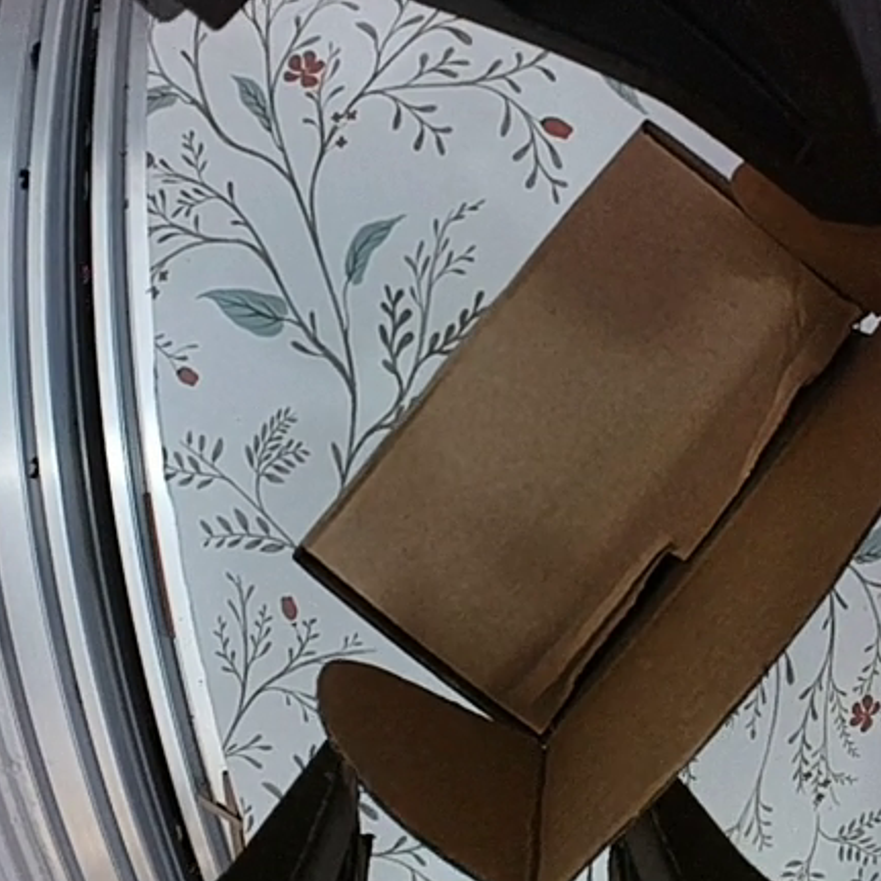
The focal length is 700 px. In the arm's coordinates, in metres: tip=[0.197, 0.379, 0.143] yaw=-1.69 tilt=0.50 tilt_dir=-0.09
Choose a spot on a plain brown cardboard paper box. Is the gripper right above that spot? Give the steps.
Plain brown cardboard paper box: at (597, 532)
Where the gripper would land: (483, 764)
Error right in the image ≈ 0.021 m
Error up in the image ≈ 0.032 m
Image right, in the arm's axes = (cos(yaw), sin(yaw)) = (cos(-1.69), sin(-1.69)) = (-0.119, -0.993)
Image up, in the arm's axes = (-sin(yaw), cos(yaw)) = (0.993, -0.119)
Move = error right × image right + error up × image up = 0.021 × (-0.119, -0.993) + 0.032 × (0.993, -0.119) = (0.029, -0.025) m
New position = tip + move = (0.197, 0.379) + (0.029, -0.025) = (0.226, 0.354) m
Length of the move = √(0.029² + (-0.025)²) = 0.038 m
Lined up (within 0.02 m)? 0.038 ≥ 0.02, so no
